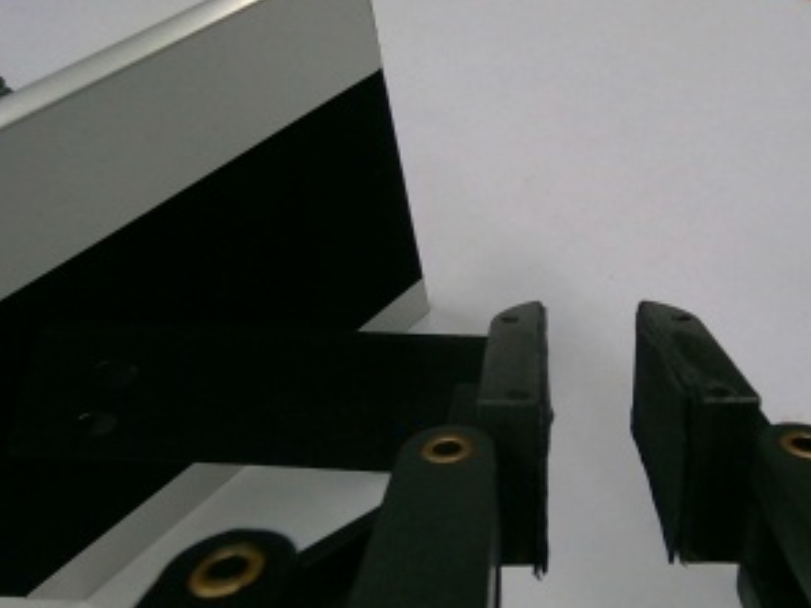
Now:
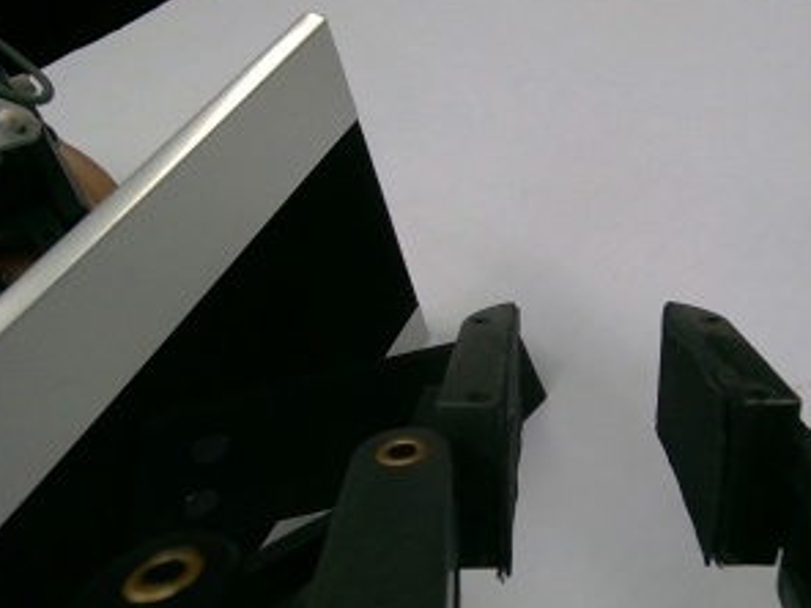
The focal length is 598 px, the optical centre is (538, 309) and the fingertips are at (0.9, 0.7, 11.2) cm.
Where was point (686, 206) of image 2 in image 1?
[691, 216]
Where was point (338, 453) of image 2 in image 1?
[301, 417]
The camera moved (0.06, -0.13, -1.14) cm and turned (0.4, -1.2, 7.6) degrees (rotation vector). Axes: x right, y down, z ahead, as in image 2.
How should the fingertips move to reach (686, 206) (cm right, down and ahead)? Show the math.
In image 1: (691, 216)
Lens distortion: small
Corrected for the turn = (691, 216) rotated by (-0.4, 1.2, -7.6) degrees = (691, 199)
Disparity in y = 199 - 206 = -7 px, too small to triangulate
Depth ≈ 29.4 cm
Right of the camera = (x - centre x) · depth / focal length = (686 - 538) · 29.4 / 598 = 7.3 cm
Down from the camera = (y - centre y) · depth / focal length = (206 - 309) · 29.4 / 598 = -5.1 cm
Offset = (right, down, depth) - fingertips = (7.3, -5.1, 29.4) - (0.9, 0.7, 11.2) = (6.4, -5.8, 18.2) cm
Between the fingers? no
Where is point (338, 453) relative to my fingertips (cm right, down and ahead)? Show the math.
In image 1: (301, 417)
Lens distortion: small
Corrected for the turn = (301, 417) rotated by (-0.4, 1.2, -7.6) degrees = (331, 450)
Disparity in x = 331 - 338 = -7 px, too small to triangulate
Depth ≈ 17.5 cm
Right of the camera = (x - centre x) · depth / focal length = (338 - 538) · 17.5 / 598 = -5.9 cm
Down from the camera = (y - centre y) · depth / focal length = (453 - 309) · 17.5 / 598 = 4.2 cm
Offset = (right, down, depth) - fingertips = (-5.9, 4.2, 17.5) - (0.9, 0.7, 11.2) = (-6.8, 3.5, 6.3) cm
Between the fingers? no
